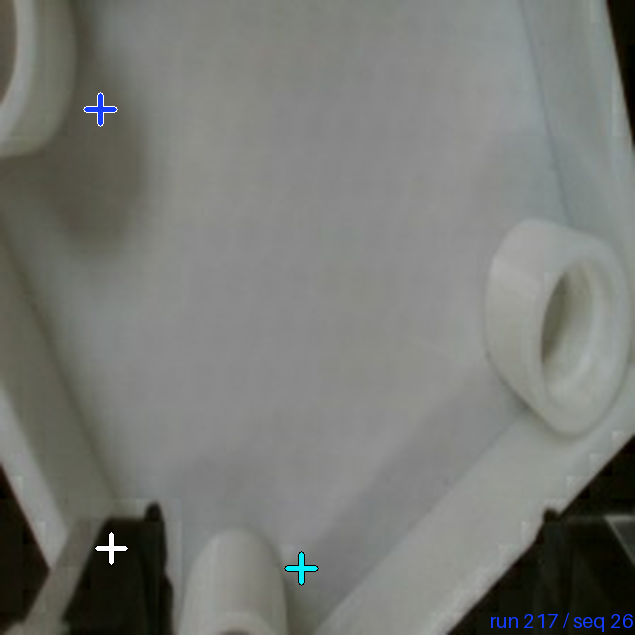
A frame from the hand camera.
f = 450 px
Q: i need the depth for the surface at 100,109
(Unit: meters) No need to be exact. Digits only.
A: 0.13
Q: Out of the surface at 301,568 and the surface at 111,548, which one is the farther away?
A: surface at 301,568
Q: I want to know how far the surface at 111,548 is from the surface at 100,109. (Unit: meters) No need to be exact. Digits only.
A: 0.08
